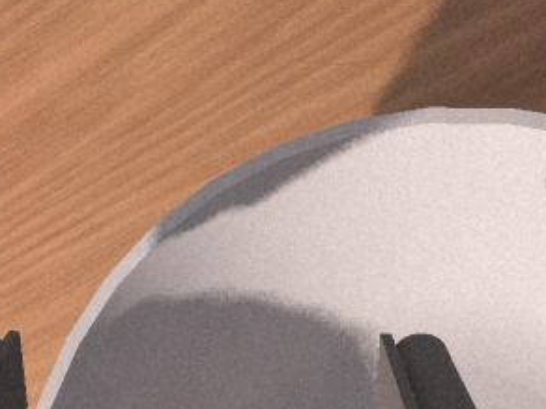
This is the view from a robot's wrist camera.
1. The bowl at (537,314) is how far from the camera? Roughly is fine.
16 centimetres
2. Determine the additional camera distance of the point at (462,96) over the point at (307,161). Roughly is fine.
3 centimetres
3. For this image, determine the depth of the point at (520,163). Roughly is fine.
14 centimetres
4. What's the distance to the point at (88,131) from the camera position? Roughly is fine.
20 centimetres
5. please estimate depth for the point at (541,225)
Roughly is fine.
15 centimetres
